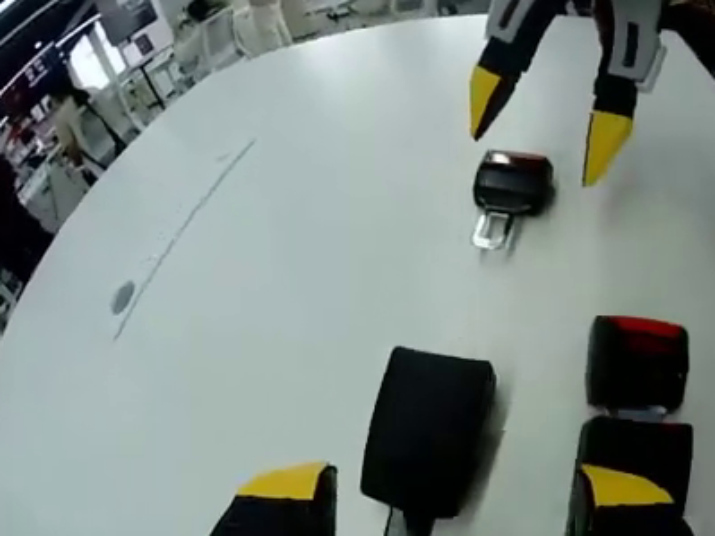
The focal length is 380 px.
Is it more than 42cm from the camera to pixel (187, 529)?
No

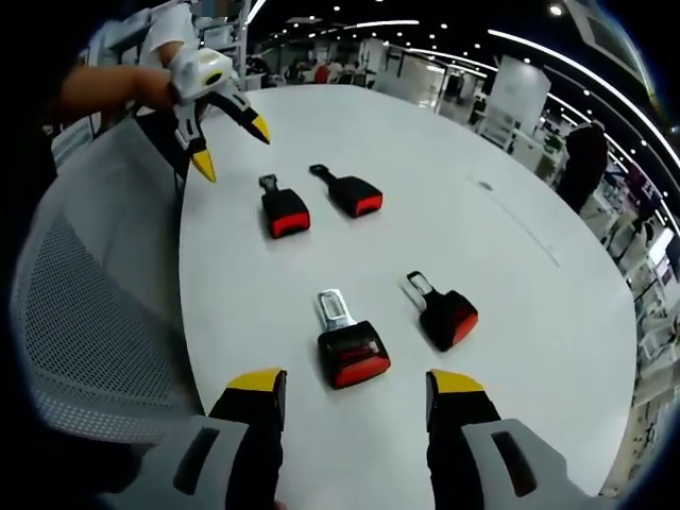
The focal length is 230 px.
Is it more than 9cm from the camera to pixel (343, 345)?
Yes

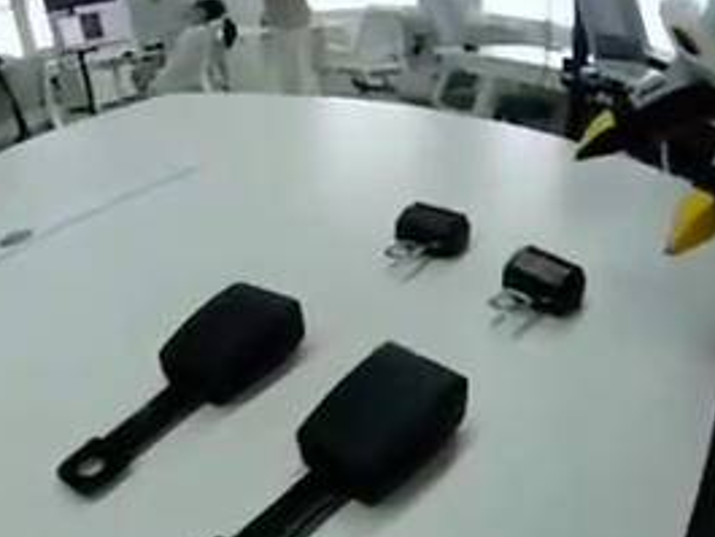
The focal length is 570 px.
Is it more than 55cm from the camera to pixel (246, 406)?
No

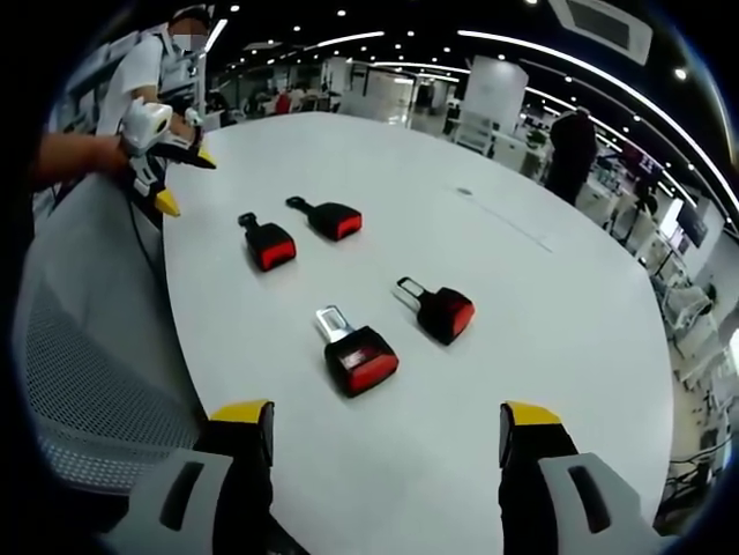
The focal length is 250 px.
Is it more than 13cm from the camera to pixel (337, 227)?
Yes

